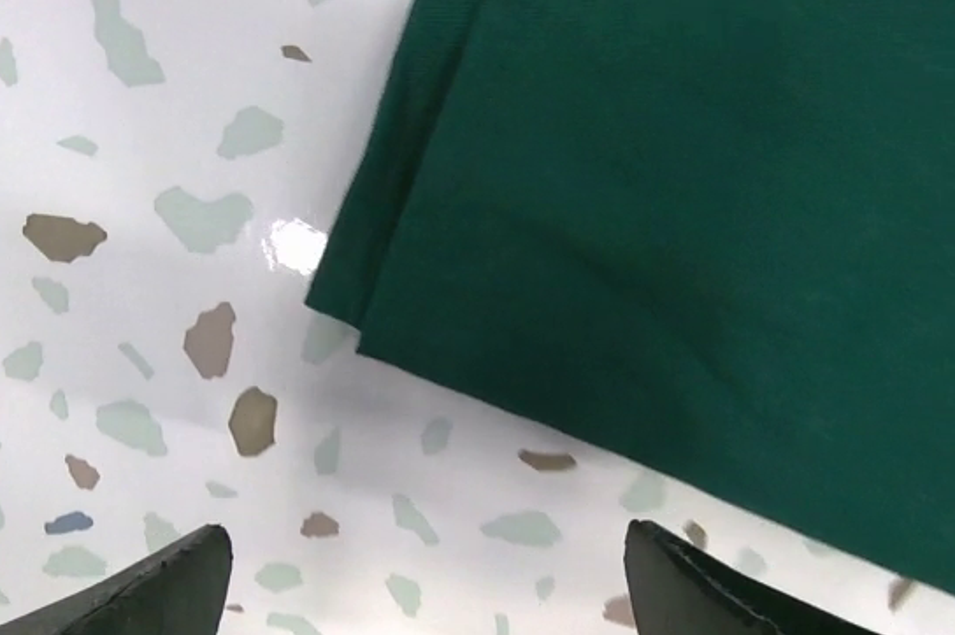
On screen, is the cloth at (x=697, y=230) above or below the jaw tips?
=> above
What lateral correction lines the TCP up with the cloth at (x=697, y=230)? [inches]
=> right by 2.2
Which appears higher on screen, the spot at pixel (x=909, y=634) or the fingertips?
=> the fingertips
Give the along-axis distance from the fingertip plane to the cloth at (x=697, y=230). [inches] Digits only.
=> 1.6
